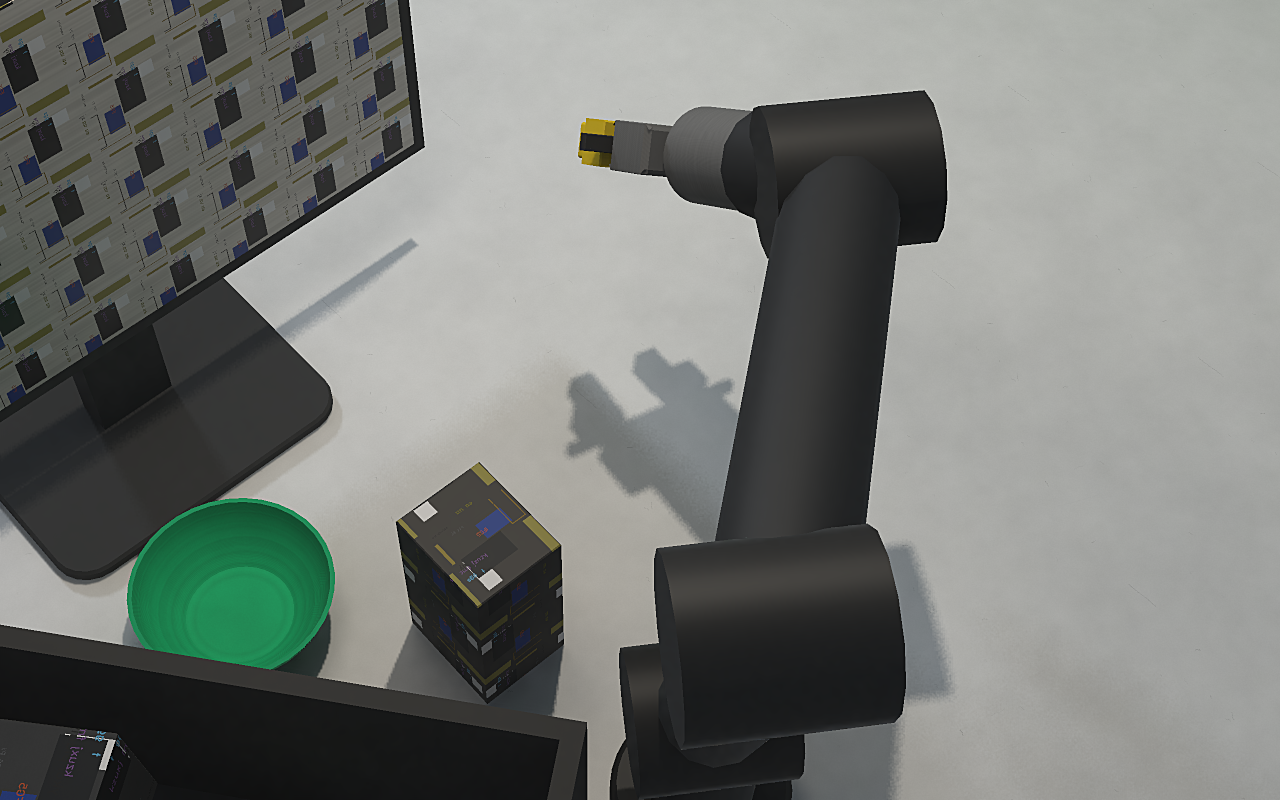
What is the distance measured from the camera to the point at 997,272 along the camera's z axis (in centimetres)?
143.6

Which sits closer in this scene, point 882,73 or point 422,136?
point 422,136

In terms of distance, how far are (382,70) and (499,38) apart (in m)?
0.30

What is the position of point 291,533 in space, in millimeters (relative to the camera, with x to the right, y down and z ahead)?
(-227, 87, 1269)

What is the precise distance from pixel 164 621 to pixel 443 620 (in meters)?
0.19

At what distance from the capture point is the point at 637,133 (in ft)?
3.77

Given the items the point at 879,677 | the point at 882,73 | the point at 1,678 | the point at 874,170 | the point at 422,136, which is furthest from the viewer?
the point at 882,73

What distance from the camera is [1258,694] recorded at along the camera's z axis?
4.099 feet

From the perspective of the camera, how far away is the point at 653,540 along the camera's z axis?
130.4 cm

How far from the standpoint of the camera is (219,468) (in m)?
1.32

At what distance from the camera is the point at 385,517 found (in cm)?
130.9

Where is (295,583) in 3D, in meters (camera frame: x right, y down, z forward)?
(-0.224, 0.120, 1.271)

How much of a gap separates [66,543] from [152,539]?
7.3 centimetres

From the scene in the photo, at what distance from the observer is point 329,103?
1.26 m

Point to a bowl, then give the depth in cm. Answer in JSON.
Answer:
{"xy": [232, 584], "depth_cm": 127.4}

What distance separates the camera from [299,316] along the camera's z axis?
140.1cm

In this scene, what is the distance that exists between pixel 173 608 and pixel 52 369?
171mm

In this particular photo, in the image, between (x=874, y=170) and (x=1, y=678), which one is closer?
(x=874, y=170)
